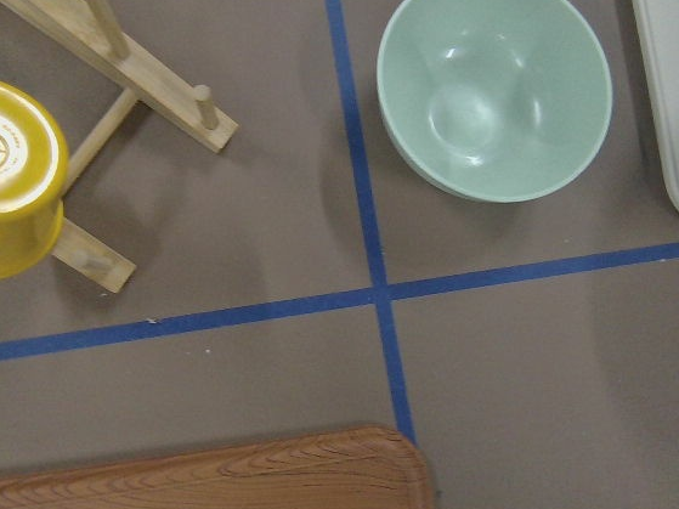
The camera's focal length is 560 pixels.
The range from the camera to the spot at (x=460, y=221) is 36 cm.
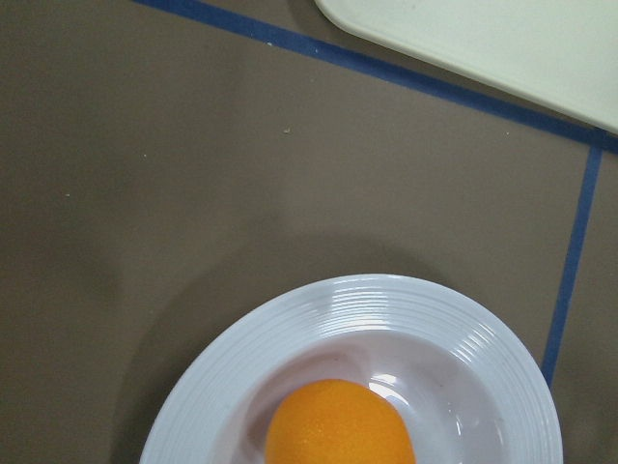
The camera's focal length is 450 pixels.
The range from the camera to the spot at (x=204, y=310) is 23 cm.
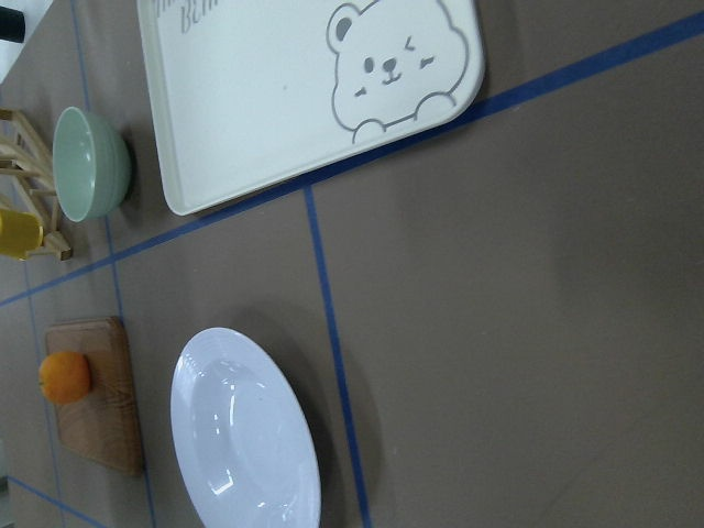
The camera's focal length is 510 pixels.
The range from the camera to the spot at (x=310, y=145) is 39 cm.
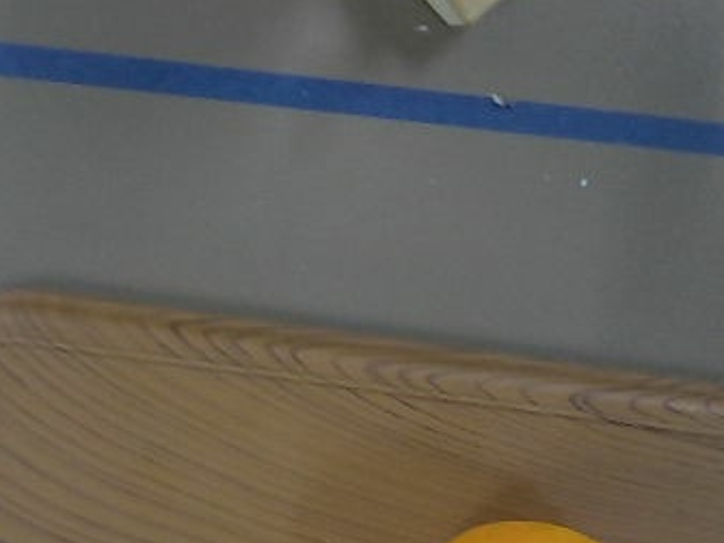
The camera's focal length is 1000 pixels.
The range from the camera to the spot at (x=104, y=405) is 28 cm.
